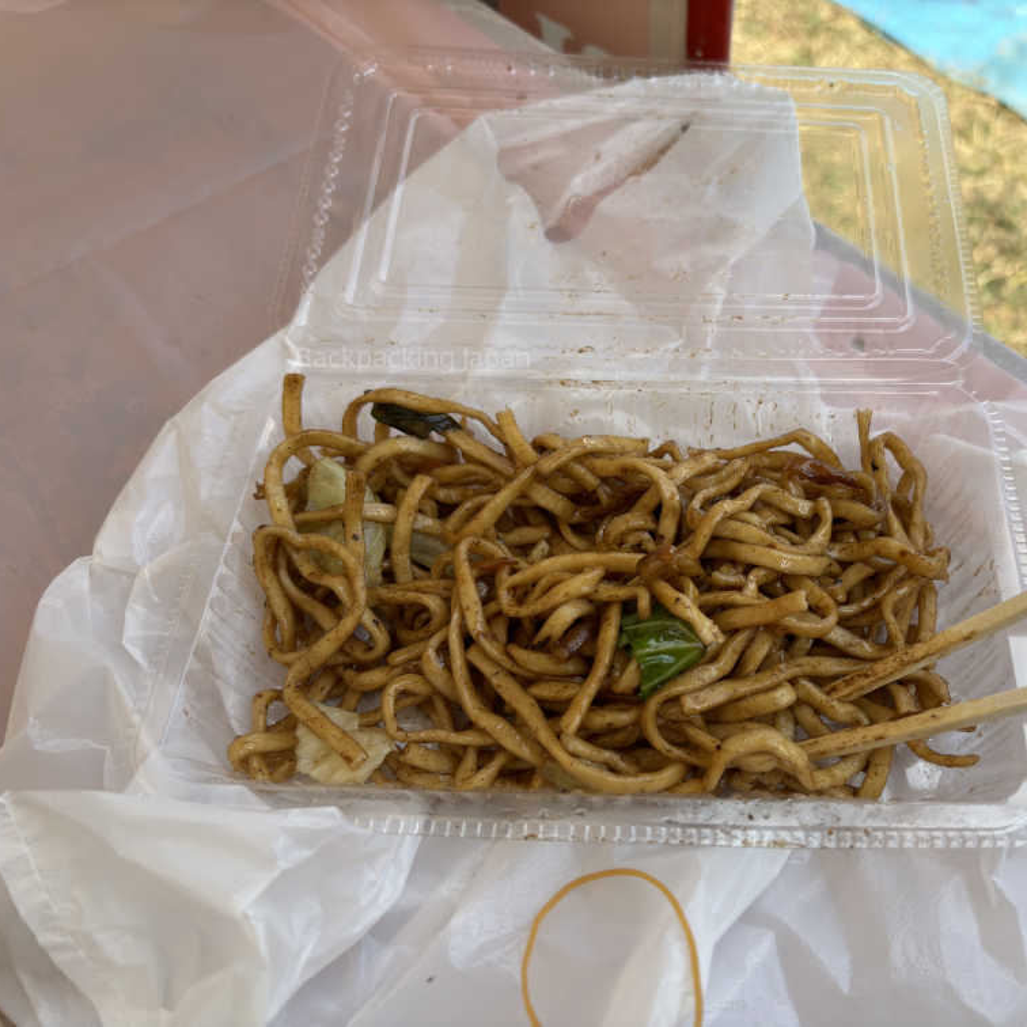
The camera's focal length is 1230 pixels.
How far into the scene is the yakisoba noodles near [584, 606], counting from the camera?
27.7 cm
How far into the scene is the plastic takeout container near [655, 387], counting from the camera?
31.2 cm
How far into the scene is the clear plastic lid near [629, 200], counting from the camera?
34.6 cm
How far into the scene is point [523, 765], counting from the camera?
27.3 cm
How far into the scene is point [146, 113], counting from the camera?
38.1 cm
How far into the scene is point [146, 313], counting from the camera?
34.5 cm
